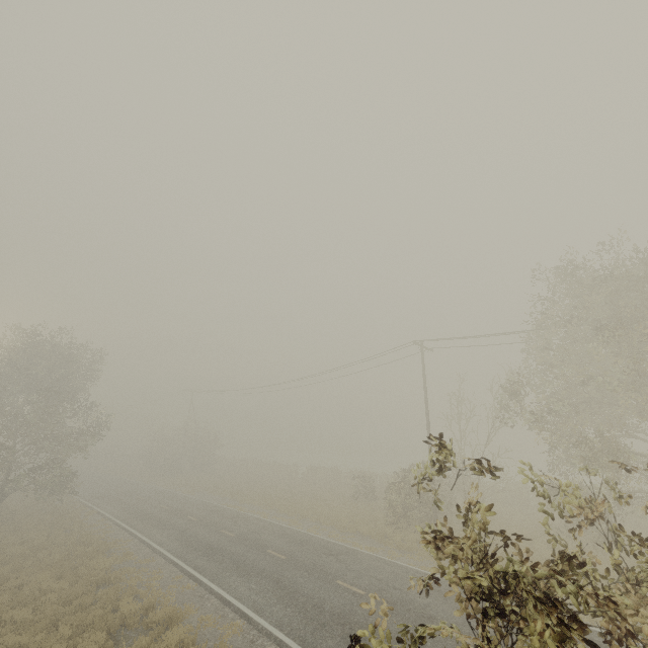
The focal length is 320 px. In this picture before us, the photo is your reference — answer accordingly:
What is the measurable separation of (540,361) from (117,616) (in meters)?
22.8

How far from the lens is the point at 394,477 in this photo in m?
24.1

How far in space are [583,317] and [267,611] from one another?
17.7 meters

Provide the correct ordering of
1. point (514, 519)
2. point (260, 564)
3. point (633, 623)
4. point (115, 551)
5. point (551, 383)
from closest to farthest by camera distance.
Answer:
1. point (633, 623)
2. point (260, 564)
3. point (551, 383)
4. point (115, 551)
5. point (514, 519)

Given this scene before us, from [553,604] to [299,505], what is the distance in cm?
2686

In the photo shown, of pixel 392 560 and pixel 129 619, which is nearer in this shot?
pixel 129 619

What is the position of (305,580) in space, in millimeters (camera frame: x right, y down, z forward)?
(-783, 10725, 13539)

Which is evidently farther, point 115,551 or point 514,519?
point 514,519

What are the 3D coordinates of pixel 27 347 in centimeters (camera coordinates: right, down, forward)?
(-2177, 175, 2381)

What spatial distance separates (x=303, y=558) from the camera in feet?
51.8

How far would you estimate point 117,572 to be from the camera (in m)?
14.4

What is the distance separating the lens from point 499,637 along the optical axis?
11.0 feet

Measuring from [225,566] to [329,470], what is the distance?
83.0 ft

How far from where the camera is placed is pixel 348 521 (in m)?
22.4

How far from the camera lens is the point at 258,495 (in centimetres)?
3042

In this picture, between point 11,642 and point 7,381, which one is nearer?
point 11,642

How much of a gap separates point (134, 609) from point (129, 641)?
867 mm

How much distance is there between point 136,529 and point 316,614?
1607 cm

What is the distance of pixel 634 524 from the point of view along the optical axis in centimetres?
1972

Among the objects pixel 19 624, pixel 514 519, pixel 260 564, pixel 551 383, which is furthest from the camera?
pixel 514 519

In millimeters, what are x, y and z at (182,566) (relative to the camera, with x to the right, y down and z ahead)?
(-6750, 11589, 15484)
